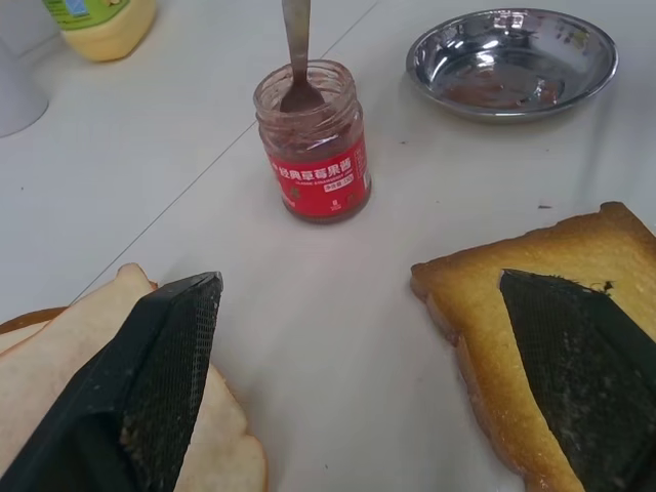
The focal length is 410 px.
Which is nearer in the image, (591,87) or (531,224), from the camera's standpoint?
(531,224)

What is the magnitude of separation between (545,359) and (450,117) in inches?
9.60

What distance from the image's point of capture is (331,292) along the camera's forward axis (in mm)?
219

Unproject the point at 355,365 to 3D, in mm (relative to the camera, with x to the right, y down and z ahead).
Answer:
(13, 55, 192)

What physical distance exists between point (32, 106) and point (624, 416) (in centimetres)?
49.5

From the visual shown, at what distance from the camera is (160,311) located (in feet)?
0.235

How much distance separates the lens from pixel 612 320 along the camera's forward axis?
6.7 cm

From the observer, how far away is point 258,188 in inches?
10.92

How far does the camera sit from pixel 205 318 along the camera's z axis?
0.295ft

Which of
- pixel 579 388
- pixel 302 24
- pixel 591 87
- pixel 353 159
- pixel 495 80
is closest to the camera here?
pixel 579 388

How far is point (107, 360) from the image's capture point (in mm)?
62

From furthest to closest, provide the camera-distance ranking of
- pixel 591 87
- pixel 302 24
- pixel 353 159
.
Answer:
pixel 591 87, pixel 353 159, pixel 302 24

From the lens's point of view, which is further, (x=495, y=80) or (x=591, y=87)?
(x=495, y=80)

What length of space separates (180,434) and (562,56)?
356 millimetres

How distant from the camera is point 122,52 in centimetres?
44.1

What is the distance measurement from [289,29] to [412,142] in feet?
0.406

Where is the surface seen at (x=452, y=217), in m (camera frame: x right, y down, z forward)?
(0.073, -0.019, 0.235)

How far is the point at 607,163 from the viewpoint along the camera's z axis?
9.48 inches

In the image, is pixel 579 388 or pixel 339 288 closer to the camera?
pixel 579 388

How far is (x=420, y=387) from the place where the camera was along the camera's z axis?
181mm

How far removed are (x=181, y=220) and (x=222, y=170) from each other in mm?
50

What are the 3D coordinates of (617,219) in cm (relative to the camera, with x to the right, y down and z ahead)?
(14.1, -1.5, 19.5)

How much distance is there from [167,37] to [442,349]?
1.501 ft
